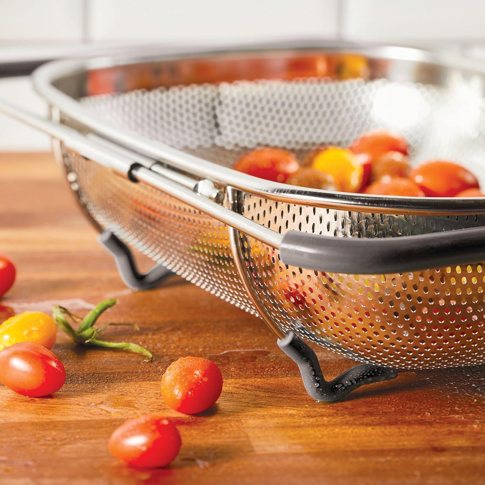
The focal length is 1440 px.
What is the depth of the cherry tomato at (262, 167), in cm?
78.0
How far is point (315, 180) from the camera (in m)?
0.737
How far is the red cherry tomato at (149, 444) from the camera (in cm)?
58.9
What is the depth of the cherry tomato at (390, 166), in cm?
79.9
